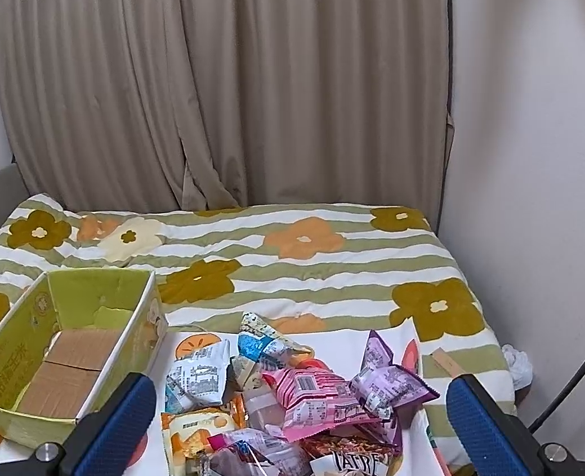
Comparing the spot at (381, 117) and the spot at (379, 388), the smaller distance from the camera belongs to the spot at (379, 388).
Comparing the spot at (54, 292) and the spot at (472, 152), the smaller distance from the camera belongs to the spot at (54, 292).
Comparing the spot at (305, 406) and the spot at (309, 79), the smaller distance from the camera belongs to the spot at (305, 406).
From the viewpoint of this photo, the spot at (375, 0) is 1.160 metres away.
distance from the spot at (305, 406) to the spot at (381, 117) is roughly 1.356 metres
